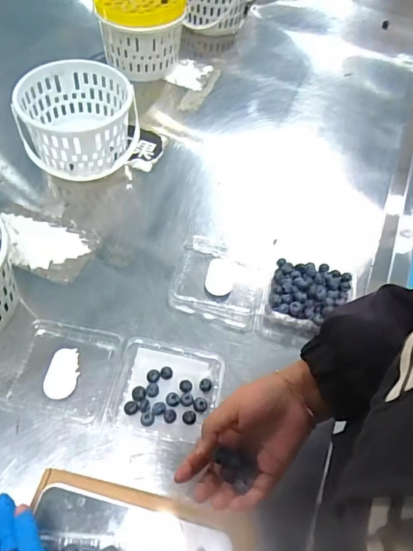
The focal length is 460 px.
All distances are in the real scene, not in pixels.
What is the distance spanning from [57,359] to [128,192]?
1.076 feet

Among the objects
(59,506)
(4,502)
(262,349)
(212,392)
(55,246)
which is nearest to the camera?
(4,502)

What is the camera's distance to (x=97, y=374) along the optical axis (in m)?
0.572

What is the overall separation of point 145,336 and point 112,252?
6.05 inches

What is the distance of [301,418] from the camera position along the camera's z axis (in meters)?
0.422

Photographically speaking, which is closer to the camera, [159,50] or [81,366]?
[81,366]

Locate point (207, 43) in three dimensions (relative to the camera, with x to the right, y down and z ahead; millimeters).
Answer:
(4, -558, 1061)

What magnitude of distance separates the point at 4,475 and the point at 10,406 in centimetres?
7.5

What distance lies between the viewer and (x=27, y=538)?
340mm

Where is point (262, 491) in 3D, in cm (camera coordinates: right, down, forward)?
(4.9, 19.1, 42.0)

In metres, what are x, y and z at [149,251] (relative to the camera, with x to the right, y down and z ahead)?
(-0.086, -0.038, 0.691)

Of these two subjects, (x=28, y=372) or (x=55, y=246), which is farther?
(x=55, y=246)

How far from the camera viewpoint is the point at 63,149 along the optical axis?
2.286 feet

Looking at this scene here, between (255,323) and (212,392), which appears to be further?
(255,323)

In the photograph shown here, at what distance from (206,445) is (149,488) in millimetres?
123

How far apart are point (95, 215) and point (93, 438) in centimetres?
39.3

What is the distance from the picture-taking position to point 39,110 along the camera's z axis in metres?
0.779

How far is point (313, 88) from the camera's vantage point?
3.186 ft

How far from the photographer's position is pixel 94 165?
0.750 meters

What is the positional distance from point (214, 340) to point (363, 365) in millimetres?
242

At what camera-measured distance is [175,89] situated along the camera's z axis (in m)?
0.925

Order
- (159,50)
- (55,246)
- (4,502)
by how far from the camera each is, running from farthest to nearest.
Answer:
(159,50) → (55,246) → (4,502)

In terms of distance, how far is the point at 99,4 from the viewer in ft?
3.090
